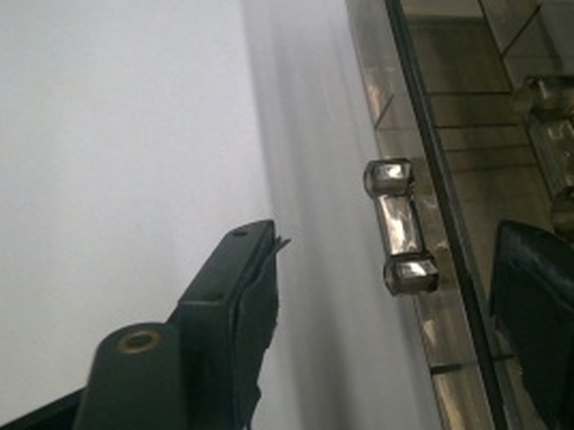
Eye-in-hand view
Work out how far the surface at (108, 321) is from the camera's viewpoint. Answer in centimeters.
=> 15.0cm
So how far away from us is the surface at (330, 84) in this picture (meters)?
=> 0.192m
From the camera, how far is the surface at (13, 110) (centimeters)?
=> 17.5cm
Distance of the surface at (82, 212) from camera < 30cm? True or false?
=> true
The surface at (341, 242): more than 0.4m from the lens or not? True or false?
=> false
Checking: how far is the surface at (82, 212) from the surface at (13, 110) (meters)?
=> 0.046m
